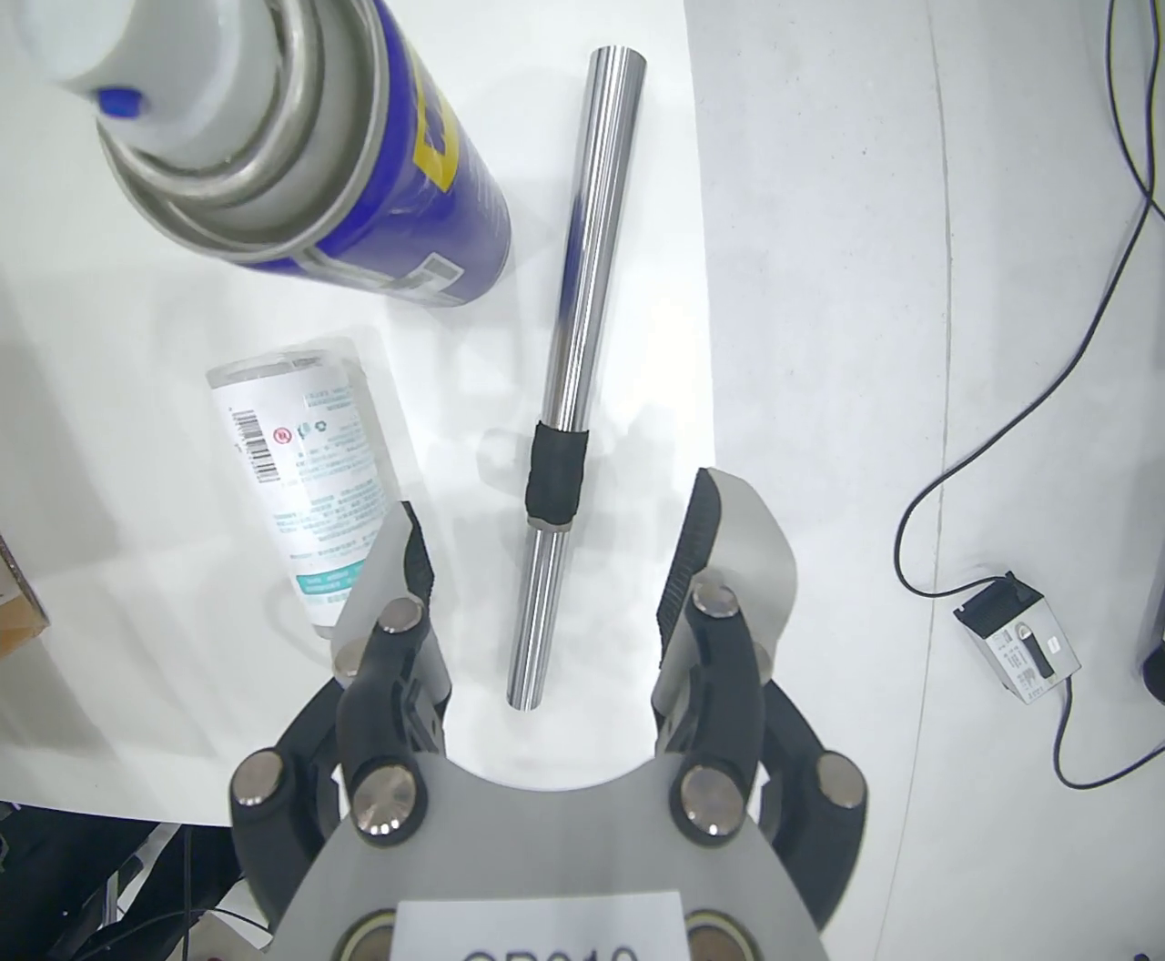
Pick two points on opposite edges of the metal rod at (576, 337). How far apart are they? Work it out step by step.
Real span ≈ 22.8 cm
Opposite edges: (521, 710), (620, 47)
Span in pixels = √((620 - 521)² + (710 - 47)²) = 670 px
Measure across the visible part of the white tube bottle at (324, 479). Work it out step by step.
Real span ≈ 4.6 cm
Opposite edges: (262, 507), (389, 452)
Span in pixels = √((389 - 262)² + (507 - 452)²) = 138 px
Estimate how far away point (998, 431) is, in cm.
68.1
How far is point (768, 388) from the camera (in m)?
0.697
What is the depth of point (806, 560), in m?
0.781
